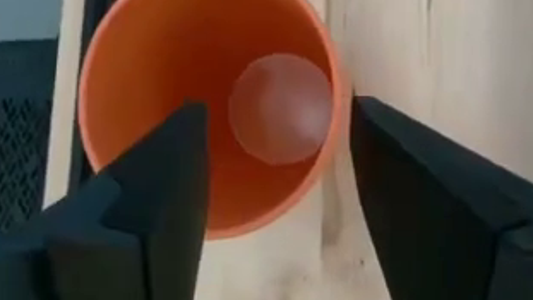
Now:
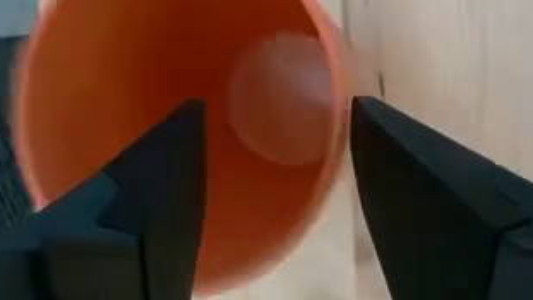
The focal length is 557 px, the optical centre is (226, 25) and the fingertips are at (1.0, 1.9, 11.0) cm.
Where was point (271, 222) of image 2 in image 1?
[254, 211]
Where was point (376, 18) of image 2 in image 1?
[352, 40]
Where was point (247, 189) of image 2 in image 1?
[235, 183]
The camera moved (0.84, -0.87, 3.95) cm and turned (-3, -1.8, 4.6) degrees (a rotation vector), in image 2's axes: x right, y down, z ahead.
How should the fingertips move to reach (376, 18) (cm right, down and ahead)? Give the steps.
Match in image 1: (352, 40)
Lens distortion: small
Corrected for the turn = (352, 40) rotated by (3, 1.8, -4.6) degrees = (370, 0)
Shift in y = 0 − 18 = -18 px
Pixels from centre = 0 − 25 = -25 px
Depth = (focal length × move down − pixels from centre × move ahead) / shift = (557 × (-0.87) − (-25) × 3.95) / (-18) = (-484.59 − (-98.75)) / (-18) = -385.84 / (-18) = 21.4 cm
Right of the camera = (x − centre x) × depth / focal length = (376 − 226) × 21.4 / 557 = 5.8 cm
Down from the camera = (y − centre y) × depth / focal length = (18 − 25) × 21.4 / 557 = -0.3 cm
Offset = (right, down, depth) − fingertips = (5.8, -0.3, 21.4) − (1.0, 1.9, 11.0) = (4.8, -2.2, 10.4) cm
Between the fingers? no
